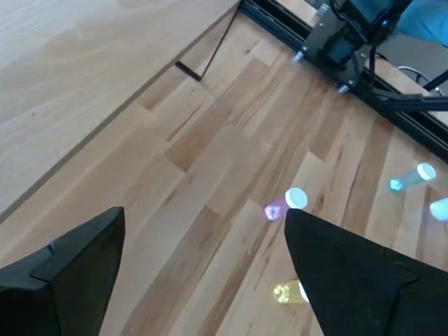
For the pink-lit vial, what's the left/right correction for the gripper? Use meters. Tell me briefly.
About 0.121 m to the right.
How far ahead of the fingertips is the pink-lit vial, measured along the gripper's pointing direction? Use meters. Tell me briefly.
Around 0.228 m forward.
